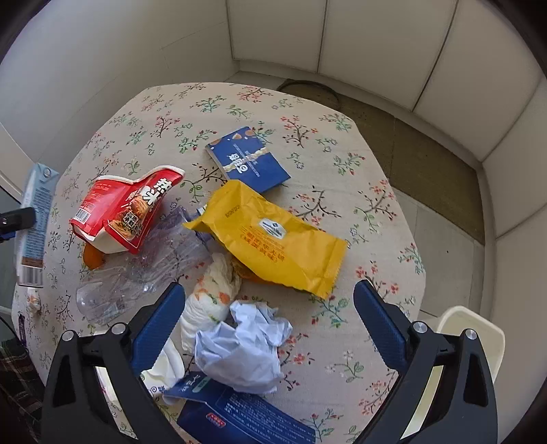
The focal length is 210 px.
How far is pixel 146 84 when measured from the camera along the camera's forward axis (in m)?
0.46

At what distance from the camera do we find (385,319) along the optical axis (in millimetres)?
70

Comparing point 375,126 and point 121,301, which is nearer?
point 121,301

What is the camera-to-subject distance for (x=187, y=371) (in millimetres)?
158

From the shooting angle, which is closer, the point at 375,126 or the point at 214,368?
the point at 214,368

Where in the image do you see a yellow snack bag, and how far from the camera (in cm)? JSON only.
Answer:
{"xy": [274, 236], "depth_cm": 18.2}

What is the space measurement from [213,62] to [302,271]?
35.91 inches

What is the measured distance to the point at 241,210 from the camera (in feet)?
0.59

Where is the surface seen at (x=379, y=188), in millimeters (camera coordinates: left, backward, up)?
(-143, -243, 50)

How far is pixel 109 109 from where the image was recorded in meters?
0.40

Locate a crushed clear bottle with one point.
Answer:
(144, 273)

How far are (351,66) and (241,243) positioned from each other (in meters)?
0.81

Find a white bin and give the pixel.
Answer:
[486,337]

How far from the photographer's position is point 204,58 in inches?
23.77

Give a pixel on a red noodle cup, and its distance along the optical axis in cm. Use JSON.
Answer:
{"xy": [127, 208], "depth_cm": 14.4}

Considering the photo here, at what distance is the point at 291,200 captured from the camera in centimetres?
22.7

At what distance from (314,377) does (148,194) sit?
0.22 m

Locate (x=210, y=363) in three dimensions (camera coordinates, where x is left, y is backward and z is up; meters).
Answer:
(0.036, -0.106, -0.084)

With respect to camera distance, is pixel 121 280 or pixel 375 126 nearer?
pixel 121 280

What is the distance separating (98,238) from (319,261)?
0.20 metres

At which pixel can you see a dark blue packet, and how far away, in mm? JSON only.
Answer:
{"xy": [246, 161], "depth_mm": 219}

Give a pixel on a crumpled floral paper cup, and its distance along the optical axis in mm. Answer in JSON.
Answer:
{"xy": [209, 301], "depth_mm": 159}

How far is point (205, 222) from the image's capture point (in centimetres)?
15.1
